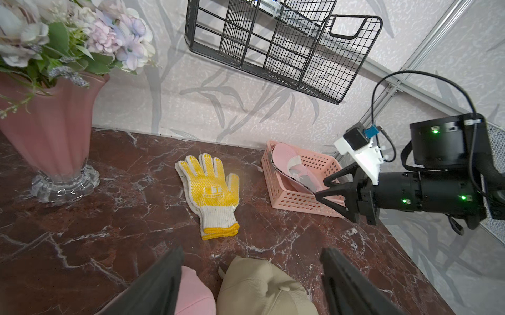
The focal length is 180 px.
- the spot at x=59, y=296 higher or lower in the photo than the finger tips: lower
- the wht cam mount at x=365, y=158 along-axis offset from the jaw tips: 18.4 centimeters
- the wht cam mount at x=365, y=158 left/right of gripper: right
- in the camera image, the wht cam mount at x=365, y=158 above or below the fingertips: above
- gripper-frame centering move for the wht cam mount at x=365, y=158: 17.9 centimeters right / 4.0 centimeters down
